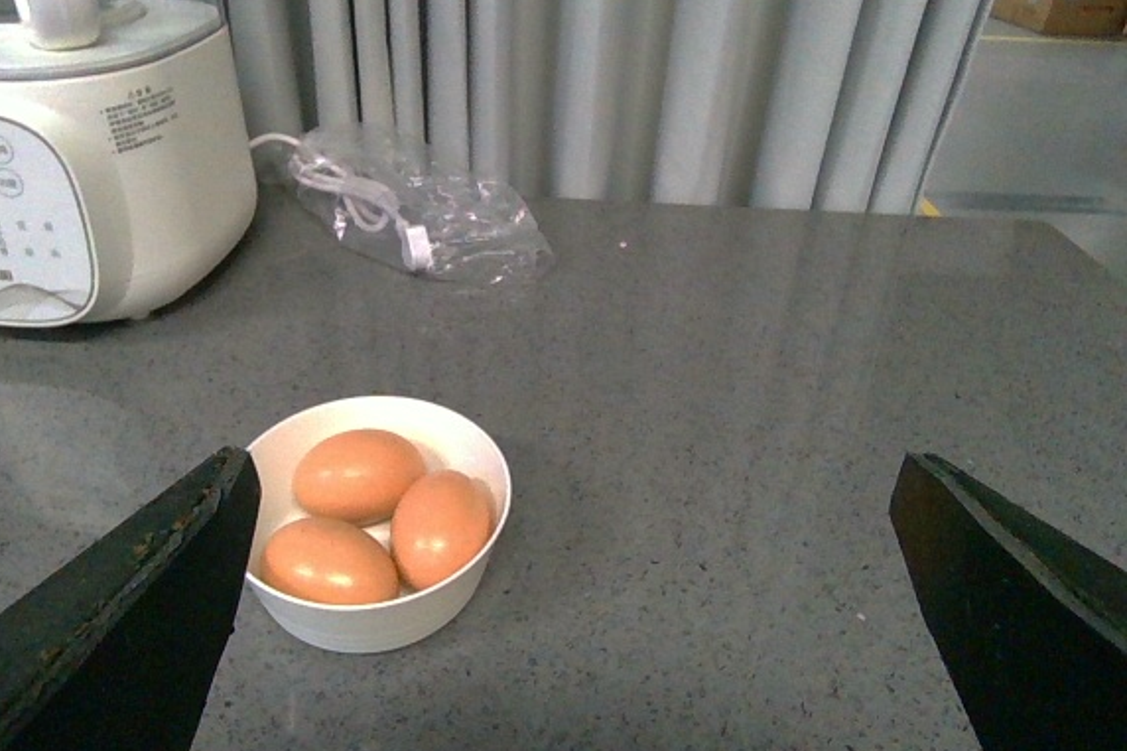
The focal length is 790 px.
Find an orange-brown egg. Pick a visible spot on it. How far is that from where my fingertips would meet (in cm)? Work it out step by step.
Where the fingertips would meet: pixel (559, 473), depth: about 10.0 cm
Orange-brown egg: pixel (442, 523), depth: about 31.1 cm
Forward = object depth - fingertip depth = 31.1 - 10.0 = 21.1 cm
Right of the fingertips: about -3.0 cm
Down from the fingertips: about 6.7 cm
Distance = sqrt(forward^2 + right^2 + down^2) = sqrt(21.1^2 + (-3.0)^2 + 6.7^2) = 22.3 cm
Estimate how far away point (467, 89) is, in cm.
69.9
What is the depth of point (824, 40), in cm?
63.0
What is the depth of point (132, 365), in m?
0.476
